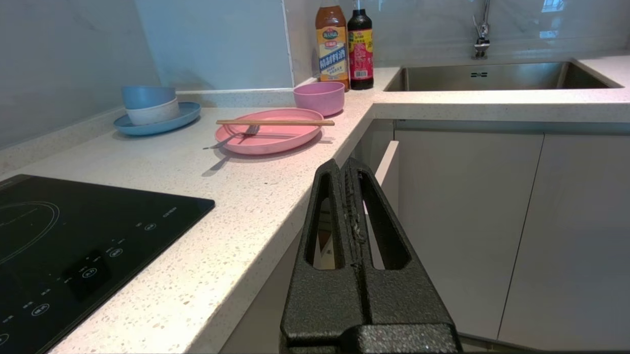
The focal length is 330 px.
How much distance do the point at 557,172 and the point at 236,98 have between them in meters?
0.788

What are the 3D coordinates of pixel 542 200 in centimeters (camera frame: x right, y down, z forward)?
(54.2, 5.7, 77.7)

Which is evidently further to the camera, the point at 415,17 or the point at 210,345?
the point at 415,17

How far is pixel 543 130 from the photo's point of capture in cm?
71.0

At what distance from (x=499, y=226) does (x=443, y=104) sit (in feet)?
1.192

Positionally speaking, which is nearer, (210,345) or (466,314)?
(210,345)

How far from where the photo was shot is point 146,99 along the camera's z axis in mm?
698

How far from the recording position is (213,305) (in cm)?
27.5

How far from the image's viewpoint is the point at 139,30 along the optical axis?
853mm

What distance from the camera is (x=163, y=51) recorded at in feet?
2.884

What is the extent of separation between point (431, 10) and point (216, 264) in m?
1.200

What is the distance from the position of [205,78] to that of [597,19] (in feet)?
3.957

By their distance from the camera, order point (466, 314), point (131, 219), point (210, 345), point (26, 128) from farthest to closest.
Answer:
point (466, 314) → point (26, 128) → point (131, 219) → point (210, 345)

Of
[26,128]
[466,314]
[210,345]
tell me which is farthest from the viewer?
[466,314]

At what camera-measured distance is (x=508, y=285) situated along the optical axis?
0.919m

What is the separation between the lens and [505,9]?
1.095 m

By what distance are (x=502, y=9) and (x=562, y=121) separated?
625 millimetres

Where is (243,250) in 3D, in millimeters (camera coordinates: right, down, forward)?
(-74, 76, 337)

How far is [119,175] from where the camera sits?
535 millimetres

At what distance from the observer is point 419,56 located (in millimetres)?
1257

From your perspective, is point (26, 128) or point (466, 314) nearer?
point (26, 128)

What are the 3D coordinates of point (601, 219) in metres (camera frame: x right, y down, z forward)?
(0.658, 0.098, 0.749)

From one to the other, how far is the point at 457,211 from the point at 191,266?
73.9cm
